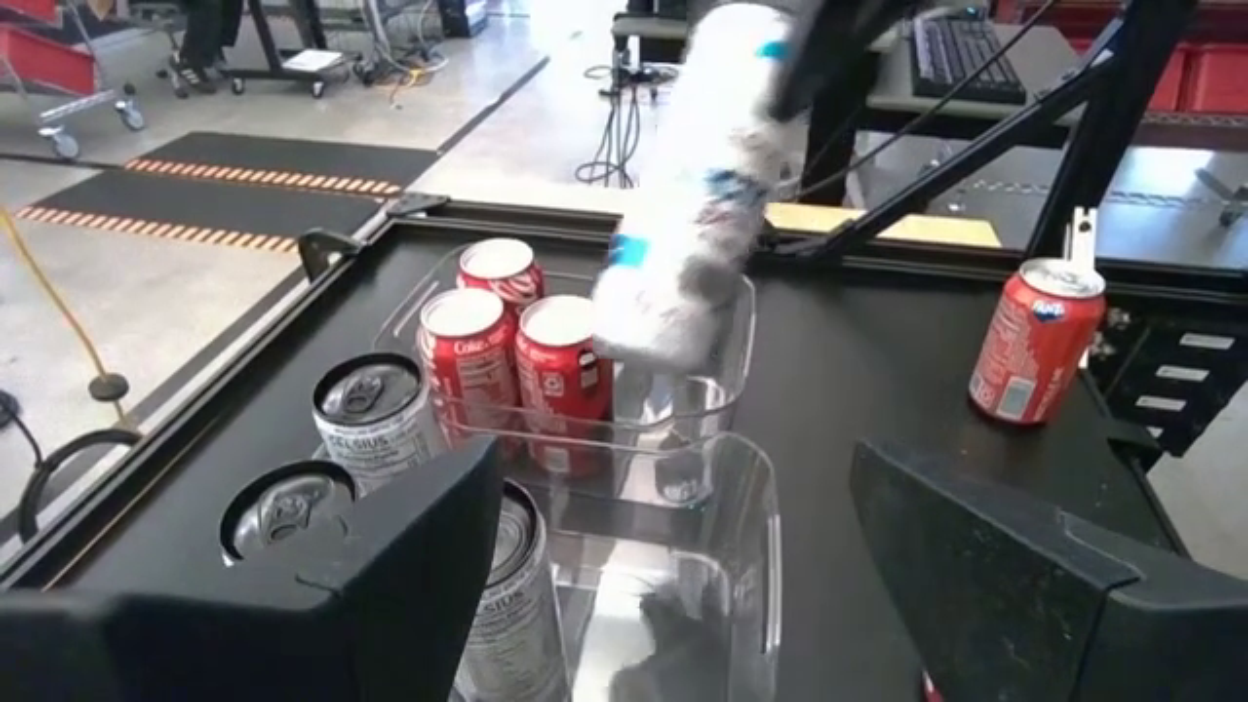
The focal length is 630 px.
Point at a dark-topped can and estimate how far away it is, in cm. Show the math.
Location: (375, 420)
Edges: (323, 443), (428, 391)
Size in the image = √((428 - 323)² + (443 - 391)²) = 117 px
True size ≈ 5.5 cm
Depth = focal length · true size / size in the image = 630 · 5.5 / 117 = 29.6 cm
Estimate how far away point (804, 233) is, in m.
0.748
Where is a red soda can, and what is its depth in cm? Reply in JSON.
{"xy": [566, 373], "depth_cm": 40.4}
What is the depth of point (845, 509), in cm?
45.9
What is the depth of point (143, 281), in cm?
242.8
